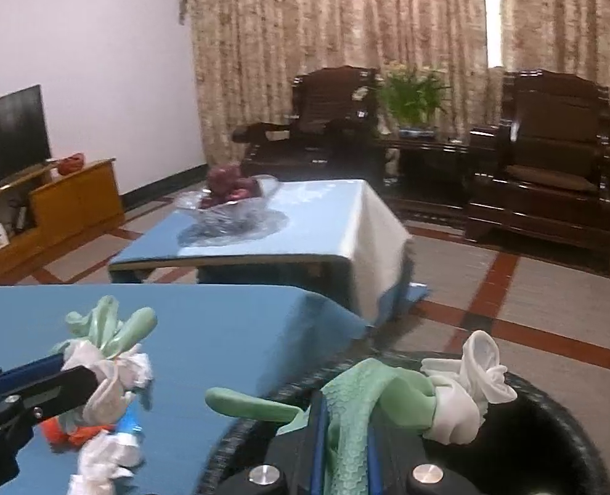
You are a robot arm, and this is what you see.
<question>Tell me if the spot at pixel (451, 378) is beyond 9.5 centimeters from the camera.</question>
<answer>yes</answer>
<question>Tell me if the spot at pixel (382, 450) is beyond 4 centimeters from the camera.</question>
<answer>yes</answer>
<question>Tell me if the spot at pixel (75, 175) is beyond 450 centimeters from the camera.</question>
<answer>no</answer>
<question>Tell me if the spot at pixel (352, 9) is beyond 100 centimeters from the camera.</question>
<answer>yes</answer>
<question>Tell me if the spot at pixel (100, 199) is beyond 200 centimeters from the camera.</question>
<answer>yes</answer>
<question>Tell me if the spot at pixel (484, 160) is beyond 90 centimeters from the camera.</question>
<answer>yes</answer>
